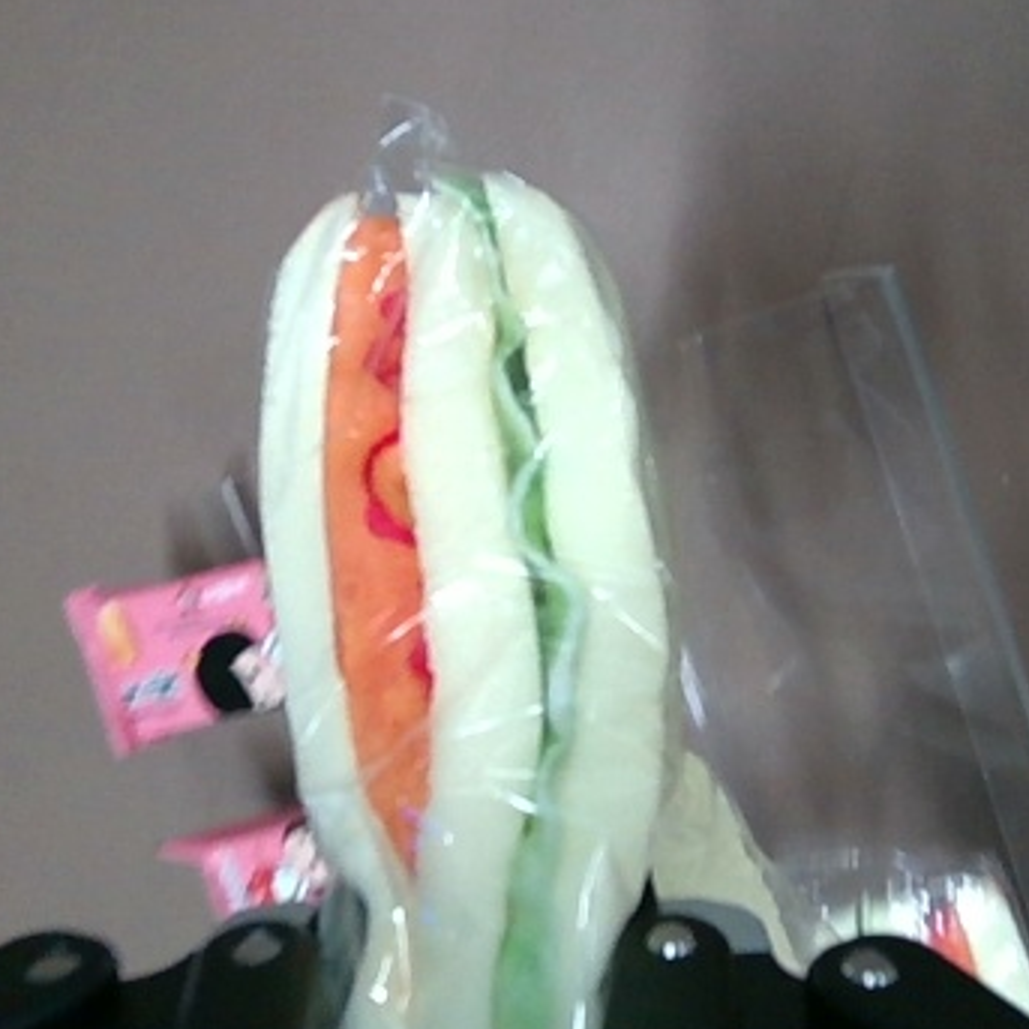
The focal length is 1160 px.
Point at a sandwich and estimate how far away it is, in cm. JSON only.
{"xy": [454, 481], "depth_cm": 13.1}
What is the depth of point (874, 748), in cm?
42.4
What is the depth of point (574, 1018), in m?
0.11
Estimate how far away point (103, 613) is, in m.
0.39
